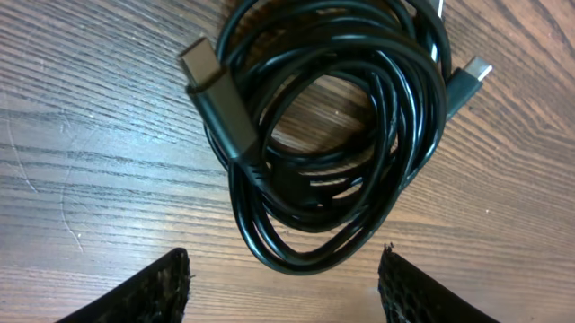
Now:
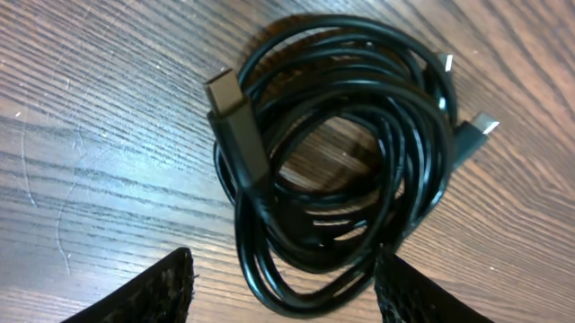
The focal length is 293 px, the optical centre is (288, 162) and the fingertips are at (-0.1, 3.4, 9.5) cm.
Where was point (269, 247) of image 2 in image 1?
[267, 211]
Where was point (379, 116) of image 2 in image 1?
[369, 71]
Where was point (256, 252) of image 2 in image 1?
[254, 219]
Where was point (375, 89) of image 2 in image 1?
[362, 43]
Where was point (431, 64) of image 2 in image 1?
[421, 9]
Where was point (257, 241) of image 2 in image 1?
[254, 208]
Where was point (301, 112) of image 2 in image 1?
[287, 74]
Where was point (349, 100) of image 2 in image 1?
[338, 56]
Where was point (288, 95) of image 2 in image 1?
[272, 58]
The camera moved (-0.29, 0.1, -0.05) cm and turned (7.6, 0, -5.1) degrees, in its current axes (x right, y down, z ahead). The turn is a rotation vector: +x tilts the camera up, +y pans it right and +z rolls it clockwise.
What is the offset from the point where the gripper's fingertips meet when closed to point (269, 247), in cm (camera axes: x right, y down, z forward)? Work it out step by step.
Same point in image 1: (267, 211)
Lens distortion: small
Without the rotation = (267, 211) rotated by (-7.6, 0, 5.1) degrees = (260, 250)
Shift in x = 260 - 269 = -9 px, too small to triangulate
Depth by eye ≈ 9.9 cm
Right of the camera = (x - centre x) * depth / focal length = (269 - 288) * 9.9 / 293 = -0.6 cm
Down from the camera = (y - centre y) * depth / focal length = (247 - 162) * 9.9 / 293 = 2.9 cm
From the fingertips = (right, down, depth) - fingertips = (-0.6, 2.9, 9.9) - (-0.1, 3.4, 9.5) = (-0.5, -0.5, 0.4) cm
Between the fingers? maybe
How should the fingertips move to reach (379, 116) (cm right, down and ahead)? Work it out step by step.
Same point in image 1: (369, 71)
Lens distortion: small
Without the rotation = (369, 71) rotated by (-7.6, 0, 5.1) degrees = (372, 119)
Shift in x = 372 - 379 = -7 px, too small to triangulate
Depth by eye ≈ 11.5 cm
Right of the camera = (x - centre x) * depth / focal length = (379 - 288) * 11.5 / 293 = 3.6 cm
Down from the camera = (y - centre y) * depth / focal length = (116 - 162) * 11.5 / 293 = -1.8 cm
From the fingertips = (right, down, depth) - fingertips = (3.6, -1.8, 11.5) - (-0.1, 3.4, 9.5) = (3.7, -5.2, 2.0) cm
Between the fingers? no
